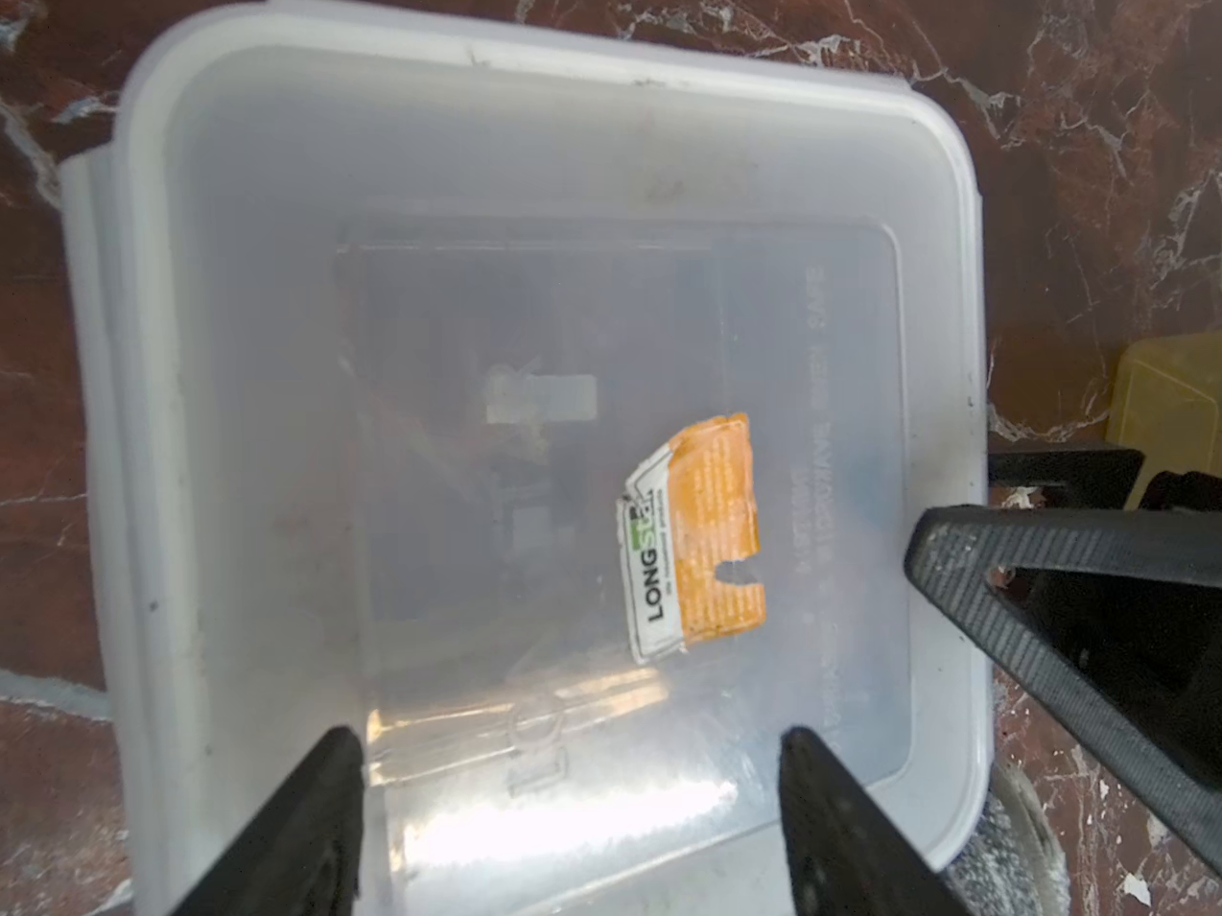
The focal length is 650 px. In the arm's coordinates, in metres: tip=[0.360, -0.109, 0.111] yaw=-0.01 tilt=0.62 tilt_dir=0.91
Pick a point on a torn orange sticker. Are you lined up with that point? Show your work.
Torn orange sticker: pixel (699, 554)
Spot straight below the gripper: (444, 591)
Error right in the picture ≈ 0.045 m
Error up in the picture ≈ 0.018 m
Picture right, in the arm's axes = (cos(yaw), sin(yaw)) = (cos(-0.01), sin(-0.01)) = (1.000, -0.010)
Picture up, in the arm's axes = (-sin(yaw), cos(yaw)) = (0.010, 1.000)
Move = error right · picture right + error up · picture up = 0.045 · (1.000, -0.010) + 0.018 · (0.010, 1.000) = (0.045, 0.018) m
Target = tip + move = (0.360, -0.109) + (0.045, 0.018) = (0.405, -0.091) m
Length of the move = √(0.045² + 0.018²) = 0.048 m
Lined up (within 0.02 m)? 0.048 ≥ 0.02, so no
